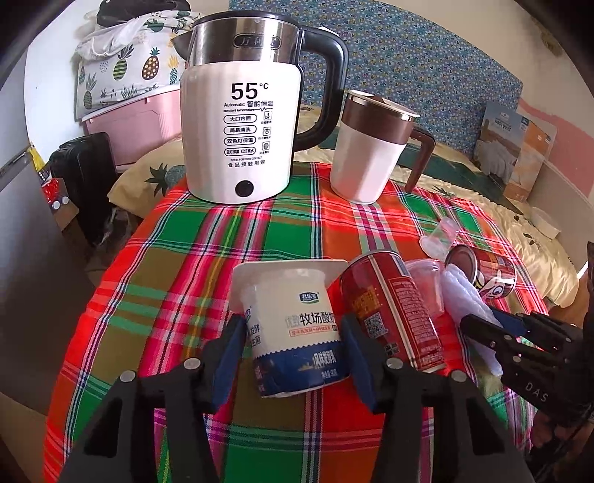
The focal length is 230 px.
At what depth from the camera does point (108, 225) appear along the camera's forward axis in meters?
0.62

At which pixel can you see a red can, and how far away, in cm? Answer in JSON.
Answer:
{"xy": [390, 312], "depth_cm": 11.5}

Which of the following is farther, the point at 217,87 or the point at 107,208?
the point at 107,208

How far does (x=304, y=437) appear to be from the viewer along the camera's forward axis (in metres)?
0.10

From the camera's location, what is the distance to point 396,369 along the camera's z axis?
0.07 metres

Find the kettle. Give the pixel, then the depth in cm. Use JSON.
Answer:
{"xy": [241, 126], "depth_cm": 18.9}

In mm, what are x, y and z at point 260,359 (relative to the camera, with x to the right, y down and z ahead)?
(-16, 47, 100)

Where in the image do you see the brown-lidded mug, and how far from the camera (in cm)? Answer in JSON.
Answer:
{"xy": [371, 149], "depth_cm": 22.2}

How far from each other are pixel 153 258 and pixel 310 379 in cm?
16.7

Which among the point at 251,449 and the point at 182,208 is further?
the point at 182,208

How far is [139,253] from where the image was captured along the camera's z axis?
0.18 m

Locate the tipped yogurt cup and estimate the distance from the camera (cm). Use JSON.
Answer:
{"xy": [293, 327], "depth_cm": 10.1}

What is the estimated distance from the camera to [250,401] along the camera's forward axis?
0.11 metres

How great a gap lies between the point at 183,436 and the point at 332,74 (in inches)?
13.53

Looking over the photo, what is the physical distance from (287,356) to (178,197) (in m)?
0.24

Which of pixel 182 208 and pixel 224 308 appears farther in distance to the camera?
pixel 182 208

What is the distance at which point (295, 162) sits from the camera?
34.8 centimetres

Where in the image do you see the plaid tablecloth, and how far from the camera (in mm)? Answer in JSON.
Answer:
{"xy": [178, 282], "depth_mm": 163}

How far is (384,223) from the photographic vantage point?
255 millimetres

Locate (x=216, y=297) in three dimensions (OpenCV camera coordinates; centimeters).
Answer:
(-5.7, 2.8, 16.0)

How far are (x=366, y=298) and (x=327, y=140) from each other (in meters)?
0.74

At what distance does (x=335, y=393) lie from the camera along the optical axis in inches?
4.84
